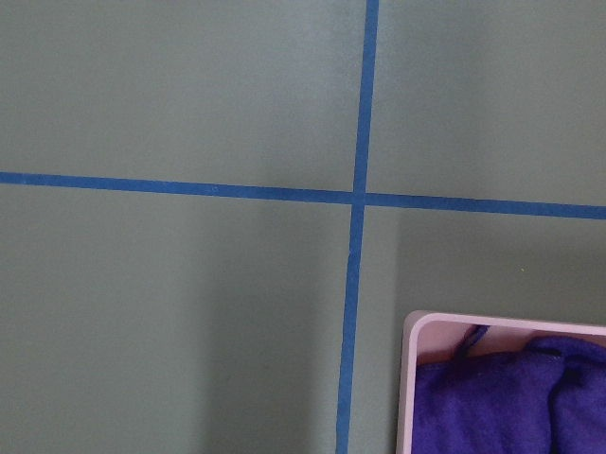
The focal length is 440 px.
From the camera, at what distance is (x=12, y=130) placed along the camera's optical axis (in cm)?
38.6

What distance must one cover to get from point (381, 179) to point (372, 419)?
18.6cm

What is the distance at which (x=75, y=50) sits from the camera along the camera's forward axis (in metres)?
0.385

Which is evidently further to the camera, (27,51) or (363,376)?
(27,51)

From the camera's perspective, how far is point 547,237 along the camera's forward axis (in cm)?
33.1

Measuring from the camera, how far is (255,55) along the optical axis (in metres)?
0.367

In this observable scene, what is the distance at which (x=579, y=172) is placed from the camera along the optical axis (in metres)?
0.331

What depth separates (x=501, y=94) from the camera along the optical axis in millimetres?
342

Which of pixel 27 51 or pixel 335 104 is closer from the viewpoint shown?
pixel 335 104

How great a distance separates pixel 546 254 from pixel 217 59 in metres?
0.306

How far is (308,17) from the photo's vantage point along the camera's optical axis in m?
0.364

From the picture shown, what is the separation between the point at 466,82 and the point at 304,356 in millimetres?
251

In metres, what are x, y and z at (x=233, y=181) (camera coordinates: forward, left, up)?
(0.361, 0.058, 0.037)

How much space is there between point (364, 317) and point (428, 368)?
59mm

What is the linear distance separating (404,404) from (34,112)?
0.383 metres

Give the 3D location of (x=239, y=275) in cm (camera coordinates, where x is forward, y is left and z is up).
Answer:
(35.4, 5.3, -4.1)

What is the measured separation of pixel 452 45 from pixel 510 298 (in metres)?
0.203

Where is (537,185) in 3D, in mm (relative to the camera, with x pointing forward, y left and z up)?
(334, -178, 30)

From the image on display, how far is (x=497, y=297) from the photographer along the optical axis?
0.331 meters

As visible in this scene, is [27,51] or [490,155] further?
[27,51]

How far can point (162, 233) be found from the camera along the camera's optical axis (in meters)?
0.364
